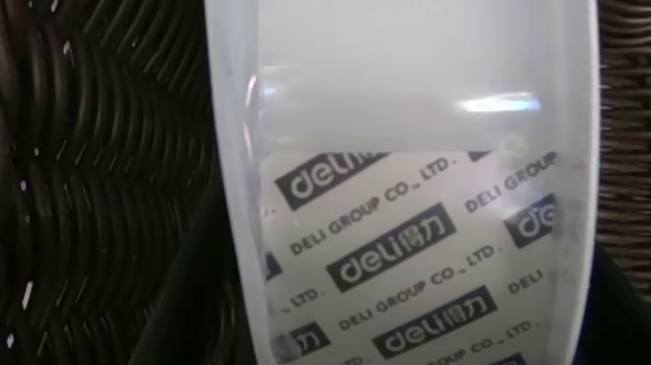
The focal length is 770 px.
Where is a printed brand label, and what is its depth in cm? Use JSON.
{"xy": [427, 227], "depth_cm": 7.7}
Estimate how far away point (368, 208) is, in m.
0.08
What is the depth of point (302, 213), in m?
0.08
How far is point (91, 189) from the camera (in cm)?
14.2
